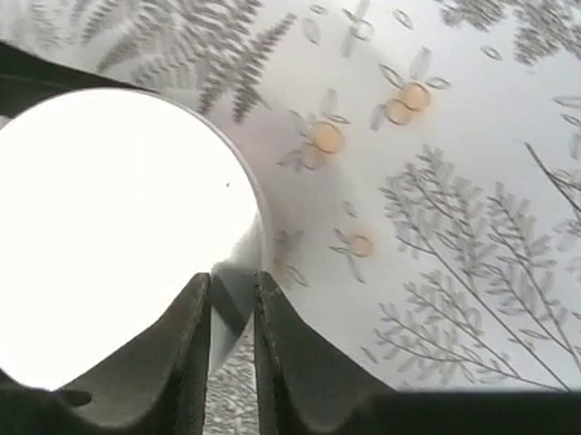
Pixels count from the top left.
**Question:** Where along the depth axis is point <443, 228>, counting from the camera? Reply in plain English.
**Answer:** Seen from the camera, point <443, 228> lies at a depth of 21.8 centimeters.

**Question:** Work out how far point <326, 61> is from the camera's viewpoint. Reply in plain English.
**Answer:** Along the camera's viewing axis, point <326, 61> is 23.1 centimeters out.

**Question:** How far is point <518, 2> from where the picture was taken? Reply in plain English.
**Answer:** The range from the camera to point <518, 2> is 19.8 centimeters.

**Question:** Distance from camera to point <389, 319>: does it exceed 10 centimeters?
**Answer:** Yes.

